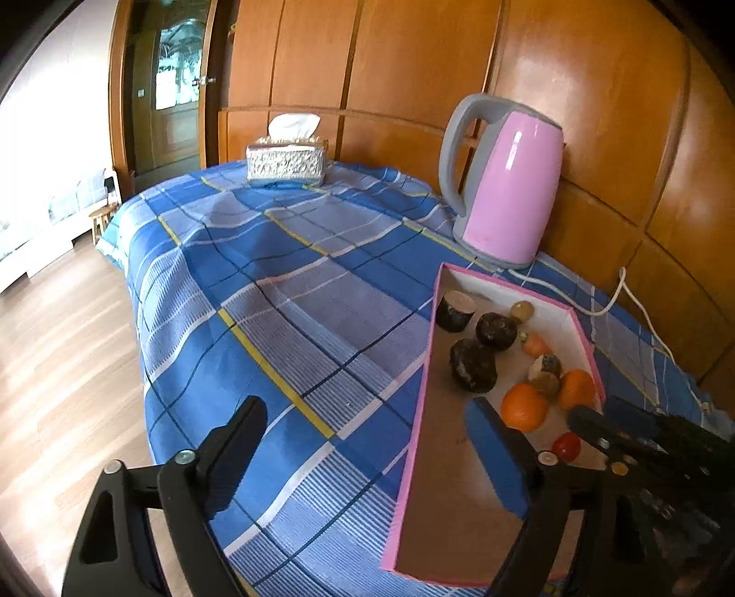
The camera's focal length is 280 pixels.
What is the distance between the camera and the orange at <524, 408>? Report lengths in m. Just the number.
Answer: 0.172
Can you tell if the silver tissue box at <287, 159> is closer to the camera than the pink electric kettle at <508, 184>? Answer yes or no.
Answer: No.
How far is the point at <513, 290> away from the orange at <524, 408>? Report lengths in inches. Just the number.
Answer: 6.9
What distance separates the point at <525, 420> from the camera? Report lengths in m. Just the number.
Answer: 0.169
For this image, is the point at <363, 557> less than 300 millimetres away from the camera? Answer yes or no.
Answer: Yes.
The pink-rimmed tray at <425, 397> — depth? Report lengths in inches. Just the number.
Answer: 7.0
